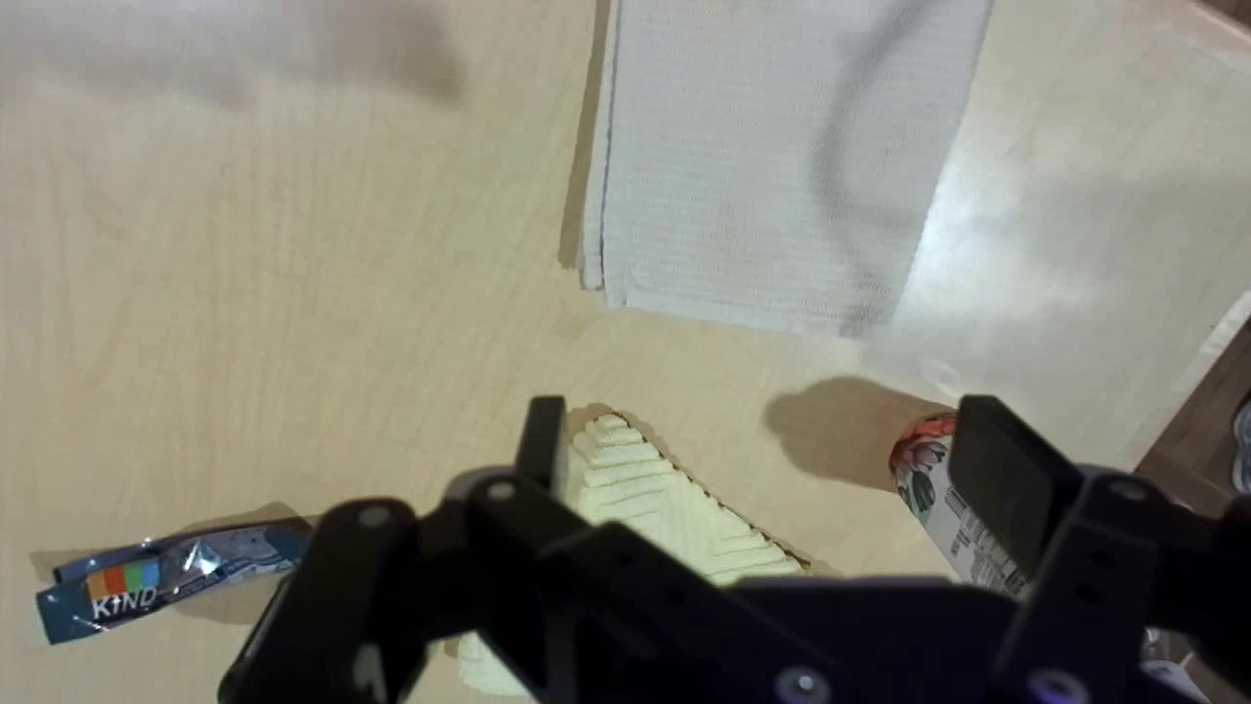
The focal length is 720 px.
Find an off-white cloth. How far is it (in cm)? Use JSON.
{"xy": [773, 165], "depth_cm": 37.7}
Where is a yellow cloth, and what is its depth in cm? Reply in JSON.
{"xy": [673, 505], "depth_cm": 43.3}
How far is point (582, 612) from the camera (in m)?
0.090
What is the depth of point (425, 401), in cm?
42.0
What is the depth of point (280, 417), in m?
0.419
